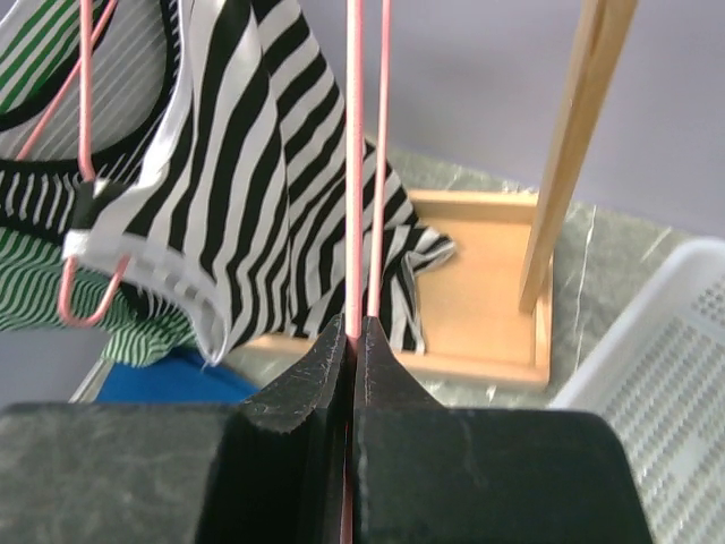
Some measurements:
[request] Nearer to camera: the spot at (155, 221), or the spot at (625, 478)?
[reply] The spot at (625, 478).
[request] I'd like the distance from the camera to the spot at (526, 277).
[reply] About 47.3 cm.
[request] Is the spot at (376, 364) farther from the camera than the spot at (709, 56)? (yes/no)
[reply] No.
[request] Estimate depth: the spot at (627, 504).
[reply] About 3.0 cm.
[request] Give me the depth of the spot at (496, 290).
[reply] About 56.7 cm.
